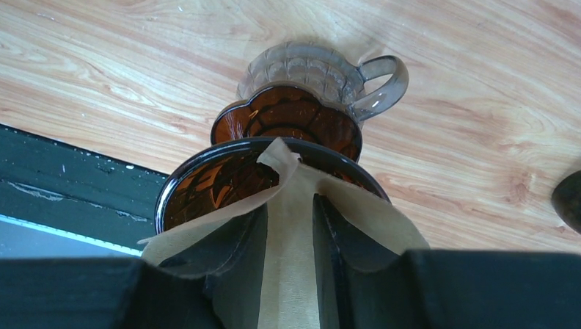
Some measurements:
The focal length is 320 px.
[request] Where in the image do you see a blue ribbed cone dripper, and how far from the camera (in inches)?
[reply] I don't see any blue ribbed cone dripper in this image.
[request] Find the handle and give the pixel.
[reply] (400,80)
